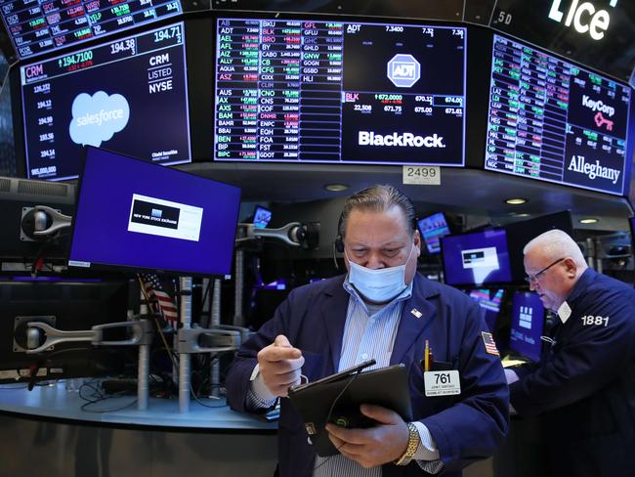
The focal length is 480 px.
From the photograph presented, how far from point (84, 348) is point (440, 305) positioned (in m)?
1.44

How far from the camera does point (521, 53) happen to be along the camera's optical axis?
3.00 meters

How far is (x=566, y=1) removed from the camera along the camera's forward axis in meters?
3.04

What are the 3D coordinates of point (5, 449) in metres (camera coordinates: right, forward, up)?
(-1.31, 2.02, -0.88)

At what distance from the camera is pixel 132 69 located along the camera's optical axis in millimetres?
2832

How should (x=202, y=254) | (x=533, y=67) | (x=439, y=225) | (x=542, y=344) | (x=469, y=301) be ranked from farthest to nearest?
(x=439, y=225)
(x=533, y=67)
(x=542, y=344)
(x=202, y=254)
(x=469, y=301)

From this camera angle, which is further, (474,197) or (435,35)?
(474,197)

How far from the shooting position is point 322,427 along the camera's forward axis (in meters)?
1.18

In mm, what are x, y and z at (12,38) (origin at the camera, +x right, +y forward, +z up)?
(-1970, 3117, 1289)

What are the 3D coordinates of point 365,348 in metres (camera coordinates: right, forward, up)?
(0.14, 1.41, -0.32)

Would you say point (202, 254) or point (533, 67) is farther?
point (533, 67)

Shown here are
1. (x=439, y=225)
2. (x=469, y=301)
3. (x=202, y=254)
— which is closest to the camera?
(x=469, y=301)

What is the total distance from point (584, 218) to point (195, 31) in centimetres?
333

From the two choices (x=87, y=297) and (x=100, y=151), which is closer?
(x=100, y=151)

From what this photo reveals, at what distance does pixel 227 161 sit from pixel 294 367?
1.74 m

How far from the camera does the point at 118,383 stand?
88.2 inches

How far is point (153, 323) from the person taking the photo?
78.7 inches

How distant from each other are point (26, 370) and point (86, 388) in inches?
16.8

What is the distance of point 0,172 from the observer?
3.60 meters

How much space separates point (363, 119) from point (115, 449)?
2.00 m

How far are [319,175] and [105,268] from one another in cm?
141

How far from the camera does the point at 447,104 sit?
2.79 m

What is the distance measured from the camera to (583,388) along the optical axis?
1.92m
